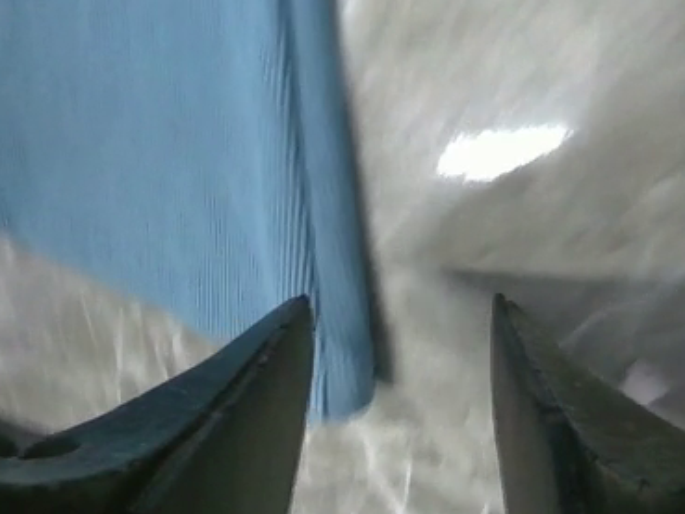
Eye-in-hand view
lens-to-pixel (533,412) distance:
9.0cm.
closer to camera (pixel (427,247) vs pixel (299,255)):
Pixel (427,247).
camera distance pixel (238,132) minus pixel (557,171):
5.5cm.
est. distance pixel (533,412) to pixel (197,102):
13.3cm.
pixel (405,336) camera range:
17.4cm.
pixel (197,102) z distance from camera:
19.2cm.
